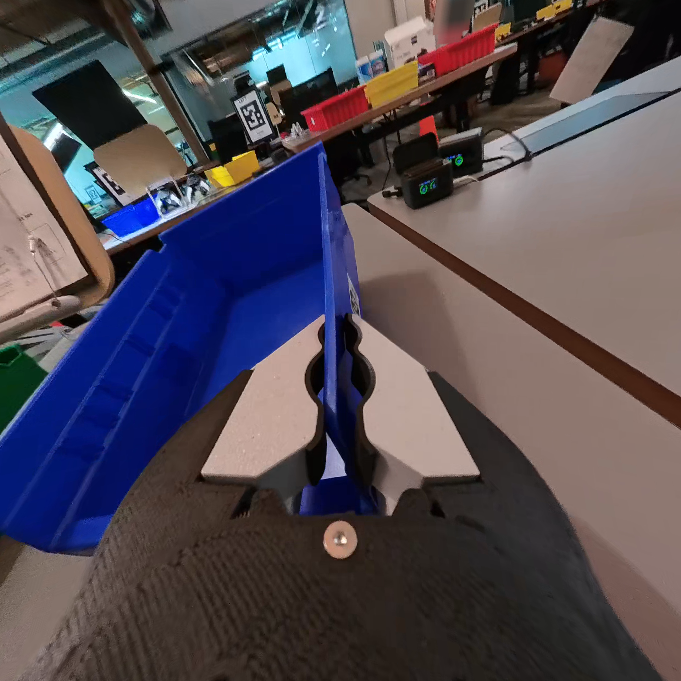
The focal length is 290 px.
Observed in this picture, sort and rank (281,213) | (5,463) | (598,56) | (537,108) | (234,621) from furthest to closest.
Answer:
1. (537,108)
2. (598,56)
3. (281,213)
4. (5,463)
5. (234,621)

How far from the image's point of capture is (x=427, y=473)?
0.064 m

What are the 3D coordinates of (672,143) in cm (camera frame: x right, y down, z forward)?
(42.5, -25.3, 36.6)

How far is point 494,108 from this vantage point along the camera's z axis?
3.873 metres

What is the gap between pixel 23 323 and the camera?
38.2 centimetres

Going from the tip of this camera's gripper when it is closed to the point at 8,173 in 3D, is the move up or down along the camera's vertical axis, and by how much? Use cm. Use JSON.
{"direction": "up", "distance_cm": 19.8}

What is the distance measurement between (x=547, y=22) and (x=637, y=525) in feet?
17.641

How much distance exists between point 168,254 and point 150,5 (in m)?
6.674

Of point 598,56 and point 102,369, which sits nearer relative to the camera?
point 102,369

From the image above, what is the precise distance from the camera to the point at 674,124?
399 millimetres

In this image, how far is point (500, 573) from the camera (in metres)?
0.046

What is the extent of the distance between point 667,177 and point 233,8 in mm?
7587

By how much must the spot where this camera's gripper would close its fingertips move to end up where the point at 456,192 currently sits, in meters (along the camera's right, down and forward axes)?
(0.194, -0.234, 0.327)

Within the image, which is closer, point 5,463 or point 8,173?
point 5,463

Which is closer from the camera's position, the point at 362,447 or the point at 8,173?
the point at 362,447

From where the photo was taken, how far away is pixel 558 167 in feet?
1.381

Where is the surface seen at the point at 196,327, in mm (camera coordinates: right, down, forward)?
(-156, -14, 311)

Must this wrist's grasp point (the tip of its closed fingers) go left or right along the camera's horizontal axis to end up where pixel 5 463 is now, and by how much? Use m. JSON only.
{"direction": "left", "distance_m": 0.186}

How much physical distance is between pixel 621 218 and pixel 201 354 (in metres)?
0.456

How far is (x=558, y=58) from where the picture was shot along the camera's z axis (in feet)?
12.003

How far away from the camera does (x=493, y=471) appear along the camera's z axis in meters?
0.065

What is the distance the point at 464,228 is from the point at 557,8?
17.874 feet

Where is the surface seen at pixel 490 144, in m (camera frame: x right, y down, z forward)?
(0.315, -0.410, 0.599)

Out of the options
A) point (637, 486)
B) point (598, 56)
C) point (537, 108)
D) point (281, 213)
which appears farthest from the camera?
point (537, 108)

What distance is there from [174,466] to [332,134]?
5.635 feet

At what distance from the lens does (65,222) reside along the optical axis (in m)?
0.381

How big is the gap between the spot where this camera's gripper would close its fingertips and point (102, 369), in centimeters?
19.5
